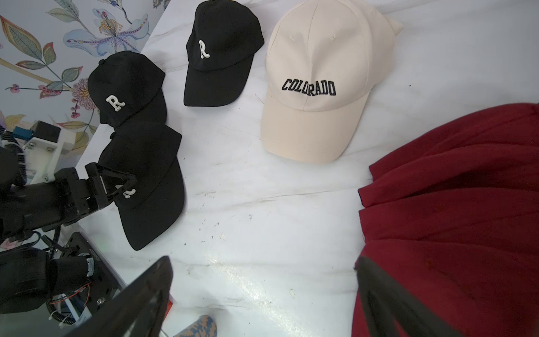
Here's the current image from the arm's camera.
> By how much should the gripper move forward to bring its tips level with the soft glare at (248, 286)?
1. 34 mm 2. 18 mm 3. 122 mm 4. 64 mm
3
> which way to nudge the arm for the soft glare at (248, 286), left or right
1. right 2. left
2
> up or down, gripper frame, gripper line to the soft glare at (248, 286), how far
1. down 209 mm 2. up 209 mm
1
